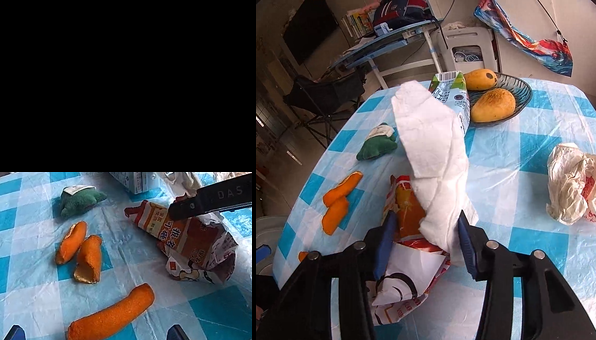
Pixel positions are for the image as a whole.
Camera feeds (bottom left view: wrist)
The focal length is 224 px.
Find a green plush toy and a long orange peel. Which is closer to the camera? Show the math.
Green plush toy: pixel (78, 201), depth ≈ 26.8 cm
Long orange peel: pixel (111, 315), depth ≈ 16.2 cm
Depths: 16.2 < 26.8
Answer: long orange peel
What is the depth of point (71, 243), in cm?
22.5
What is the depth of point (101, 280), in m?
0.208
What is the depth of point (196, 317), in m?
0.168
